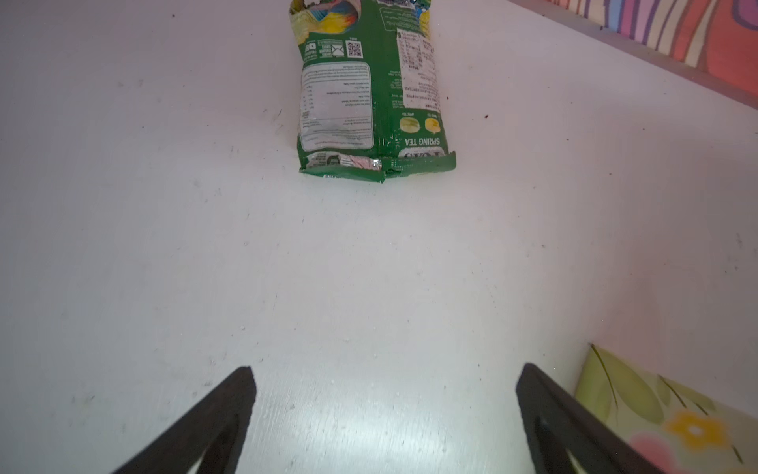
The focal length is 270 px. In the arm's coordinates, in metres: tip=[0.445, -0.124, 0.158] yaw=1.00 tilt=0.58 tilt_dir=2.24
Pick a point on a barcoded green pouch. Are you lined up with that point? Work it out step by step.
Barcoded green pouch: pixel (372, 130)
Going straight down, the gripper lands at: (347, 307)
Offset right in the image ≈ 0.016 m
Offset up in the image ≈ 0.135 m
Image right, in the arm's axes = (cos(yaw), sin(yaw)) = (cos(1.00), sin(1.00)) = (0.540, 0.841)
Image up, in the arm's axes = (-sin(yaw), cos(yaw)) = (-0.841, 0.540)
Move = offset right · image right + offset up · image up = 0.016 · (0.540, 0.841) + 0.135 · (-0.841, 0.540) = (-0.105, 0.086) m
Goal = tip + move = (0.445, -0.124) + (-0.105, 0.086) = (0.340, -0.038) m
Distance to move = √((-0.105)² + 0.086²) = 0.136 m
Lined up (within 0.02 m)? 0.136 ≥ 0.02, so no
